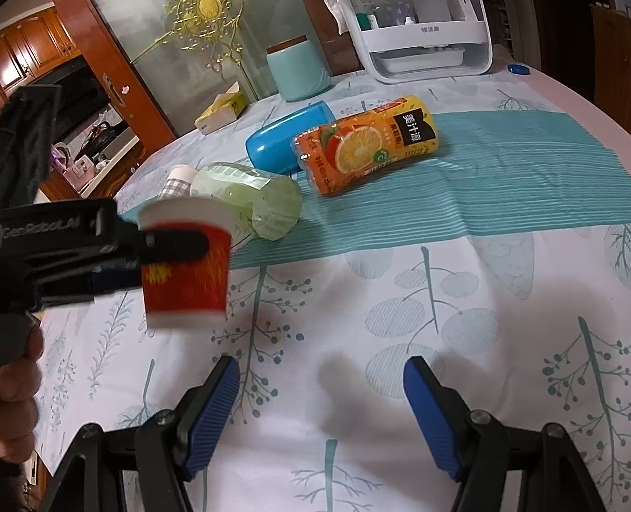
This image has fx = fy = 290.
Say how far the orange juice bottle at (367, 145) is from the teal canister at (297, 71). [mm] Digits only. 386
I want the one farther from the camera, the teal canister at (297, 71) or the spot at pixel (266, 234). teal canister at (297, 71)
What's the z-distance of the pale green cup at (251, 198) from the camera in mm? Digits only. 215
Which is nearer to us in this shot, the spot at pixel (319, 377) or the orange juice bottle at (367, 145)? spot at pixel (319, 377)
